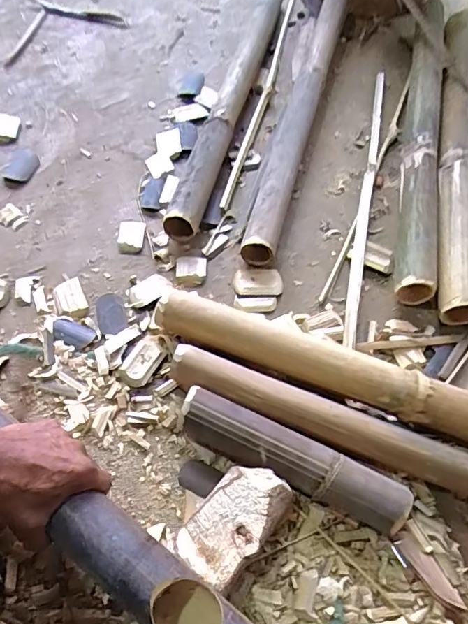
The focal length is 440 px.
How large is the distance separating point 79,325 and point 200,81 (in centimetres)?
53.1

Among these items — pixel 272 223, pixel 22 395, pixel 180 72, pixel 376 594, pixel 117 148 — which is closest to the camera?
pixel 376 594

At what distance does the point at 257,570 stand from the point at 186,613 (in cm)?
10.8

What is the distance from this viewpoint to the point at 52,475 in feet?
1.18

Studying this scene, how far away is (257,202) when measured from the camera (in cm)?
71.2

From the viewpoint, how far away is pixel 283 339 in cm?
54.3

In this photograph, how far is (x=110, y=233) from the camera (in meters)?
0.69

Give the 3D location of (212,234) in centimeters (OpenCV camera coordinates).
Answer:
(-3.8, -10.8, 70.6)

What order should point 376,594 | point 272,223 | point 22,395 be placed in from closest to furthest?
1. point 376,594
2. point 22,395
3. point 272,223

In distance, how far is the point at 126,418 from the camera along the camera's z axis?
532 mm

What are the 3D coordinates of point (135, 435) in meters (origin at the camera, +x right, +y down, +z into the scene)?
(-0.123, 0.155, 0.521)

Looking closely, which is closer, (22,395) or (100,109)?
(22,395)

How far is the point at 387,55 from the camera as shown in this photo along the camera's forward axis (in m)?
0.98

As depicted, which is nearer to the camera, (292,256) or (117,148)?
(292,256)

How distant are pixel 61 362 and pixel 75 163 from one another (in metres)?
0.38

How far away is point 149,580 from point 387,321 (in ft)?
1.57

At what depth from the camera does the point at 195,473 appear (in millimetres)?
506

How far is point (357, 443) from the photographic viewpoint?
51.4cm

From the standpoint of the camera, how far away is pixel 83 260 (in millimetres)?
663

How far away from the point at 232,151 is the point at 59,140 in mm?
296

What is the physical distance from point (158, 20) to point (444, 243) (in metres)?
0.70

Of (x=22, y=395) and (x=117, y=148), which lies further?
(x=117, y=148)

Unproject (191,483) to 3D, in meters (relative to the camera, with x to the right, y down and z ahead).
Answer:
(-0.051, 0.206, 0.498)
